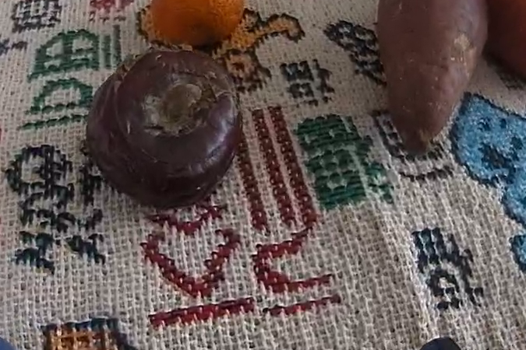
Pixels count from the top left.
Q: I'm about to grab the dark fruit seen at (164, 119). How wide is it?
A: Roughly 0.040 metres.
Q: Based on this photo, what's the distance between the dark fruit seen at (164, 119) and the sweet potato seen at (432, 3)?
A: 0.093 metres or so.
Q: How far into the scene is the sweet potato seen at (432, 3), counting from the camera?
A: That's 0.132 metres.
